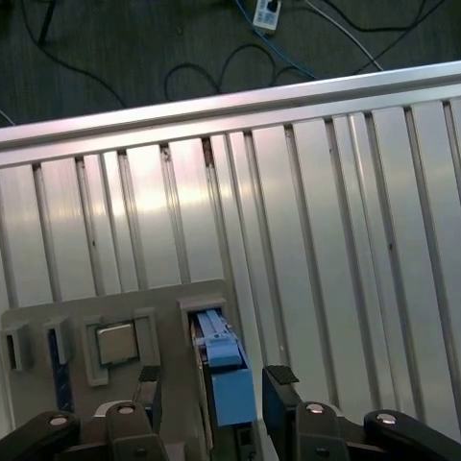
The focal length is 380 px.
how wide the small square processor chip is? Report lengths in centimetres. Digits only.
3.3
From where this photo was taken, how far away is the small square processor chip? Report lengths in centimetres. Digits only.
33.3
